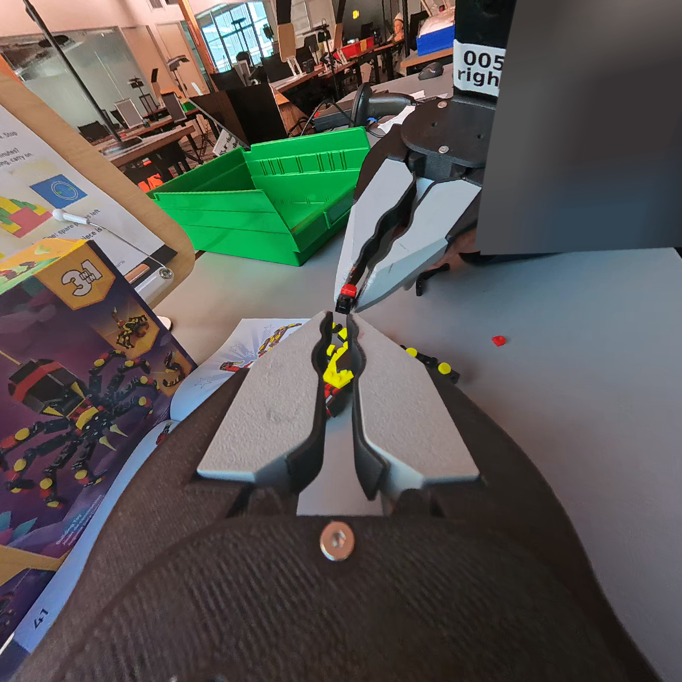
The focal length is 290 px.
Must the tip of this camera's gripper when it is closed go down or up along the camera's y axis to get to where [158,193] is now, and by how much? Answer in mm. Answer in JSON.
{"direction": "up", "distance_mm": 202}

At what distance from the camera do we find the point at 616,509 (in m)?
0.14

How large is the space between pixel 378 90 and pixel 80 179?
1307 mm

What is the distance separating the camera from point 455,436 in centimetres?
7.3

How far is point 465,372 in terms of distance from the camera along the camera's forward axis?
0.21 meters

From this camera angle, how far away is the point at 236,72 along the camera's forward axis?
305.7 cm

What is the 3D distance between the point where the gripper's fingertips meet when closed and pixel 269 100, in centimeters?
100.0

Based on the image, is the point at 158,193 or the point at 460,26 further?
the point at 158,193

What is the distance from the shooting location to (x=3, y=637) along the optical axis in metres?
0.16

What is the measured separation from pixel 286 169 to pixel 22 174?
365mm

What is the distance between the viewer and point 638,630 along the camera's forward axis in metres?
0.11

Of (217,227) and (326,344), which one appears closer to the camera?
(326,344)

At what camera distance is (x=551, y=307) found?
233 mm

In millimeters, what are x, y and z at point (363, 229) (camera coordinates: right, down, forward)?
(13, -66, 171)

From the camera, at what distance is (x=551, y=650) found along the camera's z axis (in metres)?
0.04

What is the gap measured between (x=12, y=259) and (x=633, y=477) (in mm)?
366

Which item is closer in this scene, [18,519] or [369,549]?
[369,549]

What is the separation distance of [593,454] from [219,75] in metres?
4.22

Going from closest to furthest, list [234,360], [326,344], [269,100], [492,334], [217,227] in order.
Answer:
1. [326,344]
2. [492,334]
3. [234,360]
4. [217,227]
5. [269,100]

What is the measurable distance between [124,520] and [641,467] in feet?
0.72

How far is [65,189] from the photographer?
10.28 inches

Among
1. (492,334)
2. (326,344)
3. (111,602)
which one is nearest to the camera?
(111,602)

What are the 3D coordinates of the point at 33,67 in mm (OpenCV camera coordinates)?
(-4595, -4095, 4282)

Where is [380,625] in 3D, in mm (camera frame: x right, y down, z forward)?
(6, 41, 41)

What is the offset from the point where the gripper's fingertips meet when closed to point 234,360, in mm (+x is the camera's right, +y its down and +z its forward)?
(-103, 34, 124)

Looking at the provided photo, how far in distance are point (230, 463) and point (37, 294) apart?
173 mm

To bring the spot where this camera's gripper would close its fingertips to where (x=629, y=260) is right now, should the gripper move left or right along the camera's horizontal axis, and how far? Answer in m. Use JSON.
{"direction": "right", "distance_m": 0.250}
